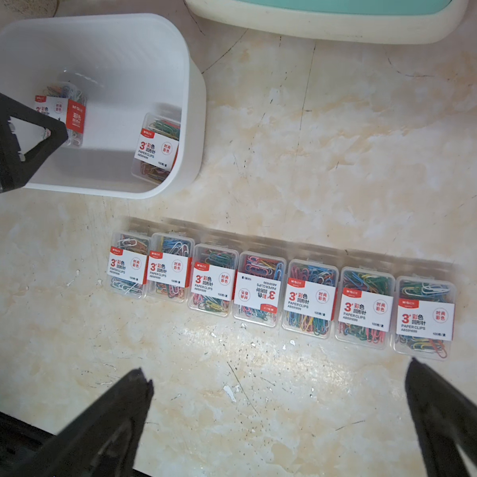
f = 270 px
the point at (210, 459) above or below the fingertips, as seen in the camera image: below
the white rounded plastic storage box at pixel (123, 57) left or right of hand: left
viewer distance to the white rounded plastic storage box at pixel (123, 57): 31.2 cm
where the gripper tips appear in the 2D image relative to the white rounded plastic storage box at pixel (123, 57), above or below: below
